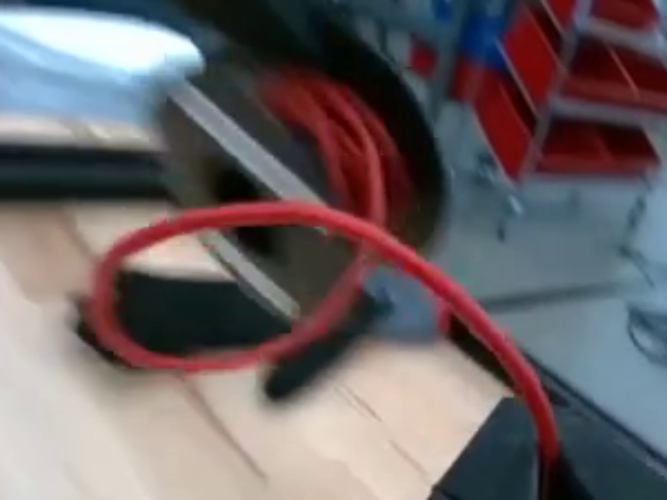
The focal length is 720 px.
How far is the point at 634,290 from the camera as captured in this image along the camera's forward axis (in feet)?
9.173

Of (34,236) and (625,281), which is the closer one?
(34,236)

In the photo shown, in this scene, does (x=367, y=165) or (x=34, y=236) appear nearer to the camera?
(x=367, y=165)

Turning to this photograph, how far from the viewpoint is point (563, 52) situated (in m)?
2.803

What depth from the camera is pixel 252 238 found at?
180 millimetres

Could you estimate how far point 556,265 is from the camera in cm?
285.8

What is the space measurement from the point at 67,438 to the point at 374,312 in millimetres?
200

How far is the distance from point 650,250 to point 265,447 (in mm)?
3398

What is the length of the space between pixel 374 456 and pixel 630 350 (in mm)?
2177

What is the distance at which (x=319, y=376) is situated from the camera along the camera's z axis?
403 mm

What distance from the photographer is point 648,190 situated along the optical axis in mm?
3848

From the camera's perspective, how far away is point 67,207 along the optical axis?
1.766 ft

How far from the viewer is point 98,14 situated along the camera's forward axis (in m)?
2.568

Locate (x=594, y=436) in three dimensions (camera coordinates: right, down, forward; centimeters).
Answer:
(3.3, 2.4, 8.5)

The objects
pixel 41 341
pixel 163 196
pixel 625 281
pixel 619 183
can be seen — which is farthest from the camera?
pixel 619 183

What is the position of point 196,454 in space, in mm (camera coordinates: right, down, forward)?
(-60, 92, 334)

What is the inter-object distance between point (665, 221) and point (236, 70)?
4151 mm
